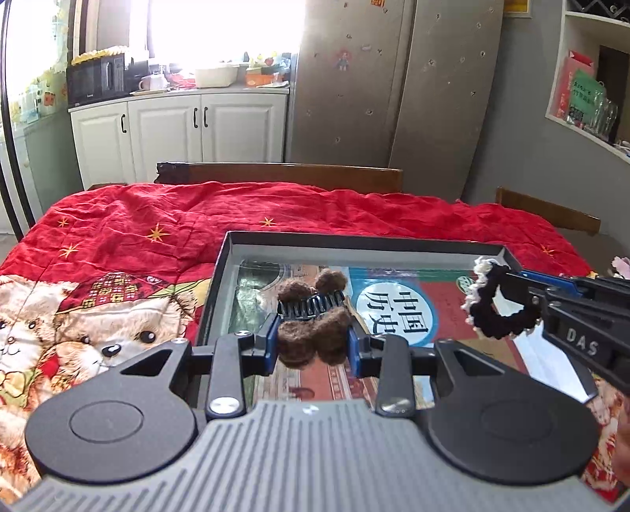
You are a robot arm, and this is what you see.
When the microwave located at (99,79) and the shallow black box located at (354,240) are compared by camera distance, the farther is the microwave.
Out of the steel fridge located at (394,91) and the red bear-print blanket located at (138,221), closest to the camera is the red bear-print blanket.
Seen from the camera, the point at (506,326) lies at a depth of 15 cm.
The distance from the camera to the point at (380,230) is 36 cm.
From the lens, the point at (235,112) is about 138 cm away.
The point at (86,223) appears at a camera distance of 31 cm.
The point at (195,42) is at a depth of 144 cm.
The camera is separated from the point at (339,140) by 118 cm.
